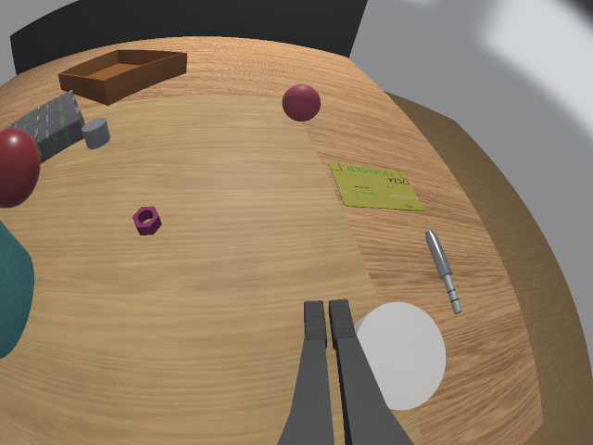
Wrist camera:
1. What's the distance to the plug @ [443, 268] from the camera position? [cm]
14.6
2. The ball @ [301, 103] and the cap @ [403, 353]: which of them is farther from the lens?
ball
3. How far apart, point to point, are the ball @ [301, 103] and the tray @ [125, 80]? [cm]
24.7
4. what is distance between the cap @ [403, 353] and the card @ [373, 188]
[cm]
13.9
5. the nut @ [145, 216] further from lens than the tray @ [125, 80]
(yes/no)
no
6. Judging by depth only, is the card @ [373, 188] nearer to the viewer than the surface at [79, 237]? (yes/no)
no
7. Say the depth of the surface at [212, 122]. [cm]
21.6
